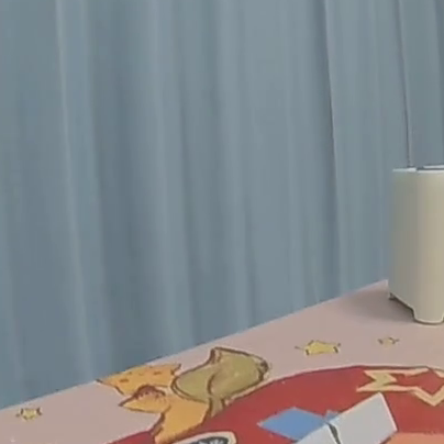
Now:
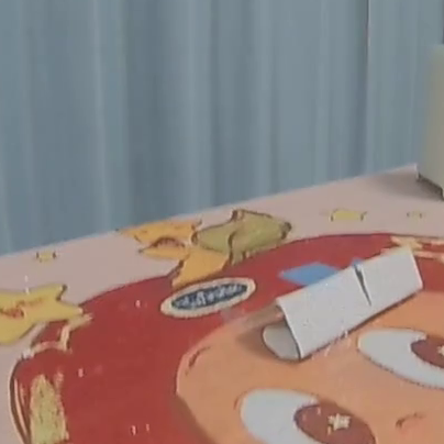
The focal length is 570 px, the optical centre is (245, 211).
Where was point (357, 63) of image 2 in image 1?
[325, 173]
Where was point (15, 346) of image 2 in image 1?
out of view
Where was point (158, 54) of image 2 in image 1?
[130, 181]
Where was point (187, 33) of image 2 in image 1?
[157, 159]
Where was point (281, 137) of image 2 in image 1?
[255, 253]
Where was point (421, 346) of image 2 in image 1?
out of view
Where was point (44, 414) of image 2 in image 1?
out of view
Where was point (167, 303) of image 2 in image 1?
out of view
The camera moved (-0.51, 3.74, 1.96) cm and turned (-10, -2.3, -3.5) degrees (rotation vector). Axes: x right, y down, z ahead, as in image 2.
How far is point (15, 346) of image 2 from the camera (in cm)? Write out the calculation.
Match in image 1: out of view, so can't triangulate
Estimated depth ≈ 27.7 cm
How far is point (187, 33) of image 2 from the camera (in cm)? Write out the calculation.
Match in image 1: (157, 159)
Lens distortion: too large to triangulate
Estimated depth ≈ 105.9 cm
